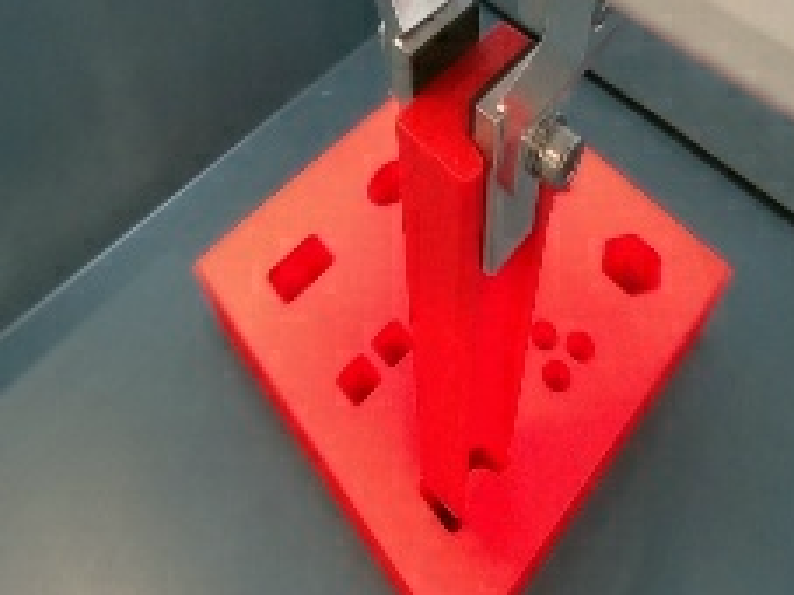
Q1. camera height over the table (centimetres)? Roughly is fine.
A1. roughly 30 centimeters

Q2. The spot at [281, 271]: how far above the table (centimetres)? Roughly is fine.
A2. roughly 4 centimeters

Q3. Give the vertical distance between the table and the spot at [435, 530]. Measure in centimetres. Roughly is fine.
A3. roughly 5 centimeters

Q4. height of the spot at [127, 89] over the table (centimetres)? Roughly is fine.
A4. roughly 6 centimeters

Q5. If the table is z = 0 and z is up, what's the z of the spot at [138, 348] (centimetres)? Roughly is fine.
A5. roughly 0 centimeters

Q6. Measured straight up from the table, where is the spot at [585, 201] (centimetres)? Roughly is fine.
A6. roughly 5 centimeters

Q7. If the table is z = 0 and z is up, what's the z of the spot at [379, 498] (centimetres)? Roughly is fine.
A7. roughly 5 centimeters

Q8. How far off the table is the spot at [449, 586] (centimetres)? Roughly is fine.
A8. roughly 5 centimeters

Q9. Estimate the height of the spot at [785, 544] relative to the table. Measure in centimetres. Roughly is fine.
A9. roughly 0 centimeters

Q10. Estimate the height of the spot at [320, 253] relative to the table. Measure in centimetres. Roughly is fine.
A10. roughly 4 centimeters

